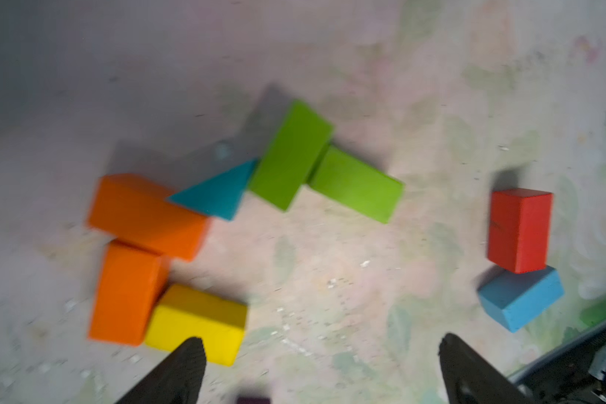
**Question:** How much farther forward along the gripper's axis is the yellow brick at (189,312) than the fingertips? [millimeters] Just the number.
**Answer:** 47

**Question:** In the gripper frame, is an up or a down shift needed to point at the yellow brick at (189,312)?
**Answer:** down

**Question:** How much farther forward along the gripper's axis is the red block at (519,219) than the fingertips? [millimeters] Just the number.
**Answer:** 99

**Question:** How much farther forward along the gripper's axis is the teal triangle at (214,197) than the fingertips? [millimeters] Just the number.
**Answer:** 67

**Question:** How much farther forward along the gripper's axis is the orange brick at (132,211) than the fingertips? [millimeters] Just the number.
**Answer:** 57

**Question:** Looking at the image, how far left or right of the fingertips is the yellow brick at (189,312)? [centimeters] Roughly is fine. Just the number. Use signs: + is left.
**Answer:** 9

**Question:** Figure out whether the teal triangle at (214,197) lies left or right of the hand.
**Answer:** left

